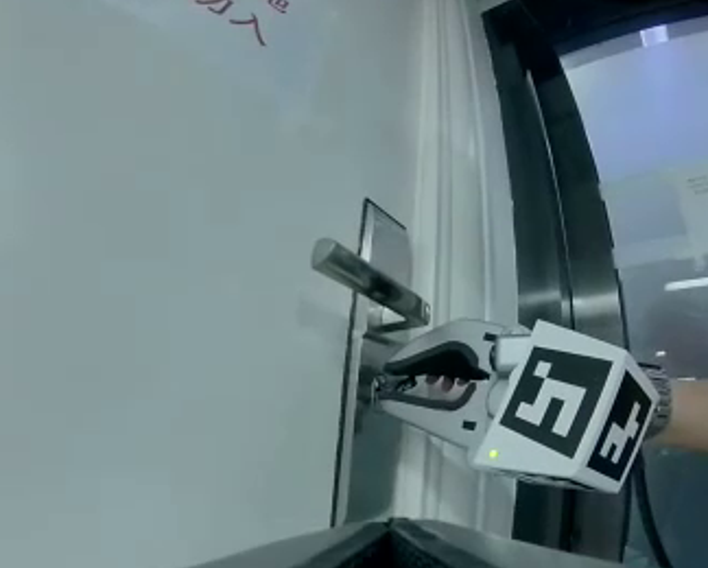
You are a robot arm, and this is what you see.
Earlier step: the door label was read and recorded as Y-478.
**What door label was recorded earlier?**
Y-478

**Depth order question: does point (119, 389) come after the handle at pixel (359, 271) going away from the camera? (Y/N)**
N

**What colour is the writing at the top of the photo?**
Red

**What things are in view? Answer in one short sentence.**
There is a door with a metal handle, a gripper with a marker cube, part of a person's arm, and a glass panel with a dark frame.

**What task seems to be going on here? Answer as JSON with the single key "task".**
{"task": "using a hand-held gripper at the lock area below a door handle"}

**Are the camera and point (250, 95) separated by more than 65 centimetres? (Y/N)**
N

